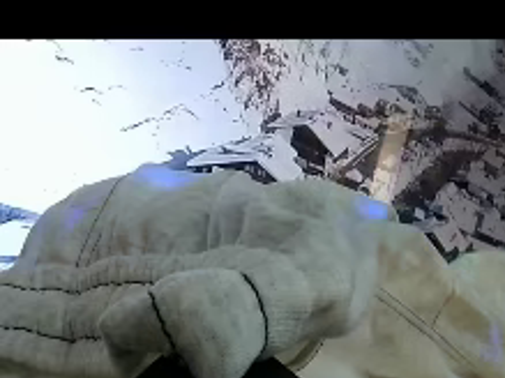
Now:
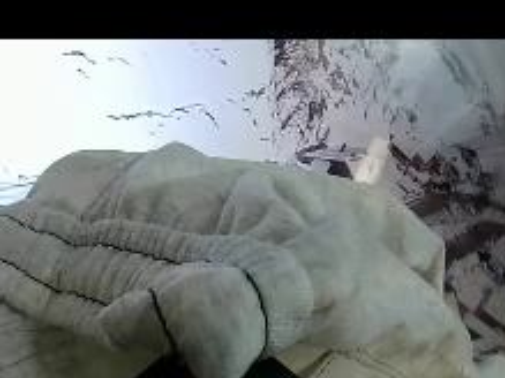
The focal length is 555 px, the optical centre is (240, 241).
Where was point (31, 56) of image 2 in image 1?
out of view
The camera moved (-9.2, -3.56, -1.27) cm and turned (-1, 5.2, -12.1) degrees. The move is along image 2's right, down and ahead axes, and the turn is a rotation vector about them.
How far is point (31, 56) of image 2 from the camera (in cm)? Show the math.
In image 1: out of view, so can't triangulate
Depth by eye ≈ 30.1 cm
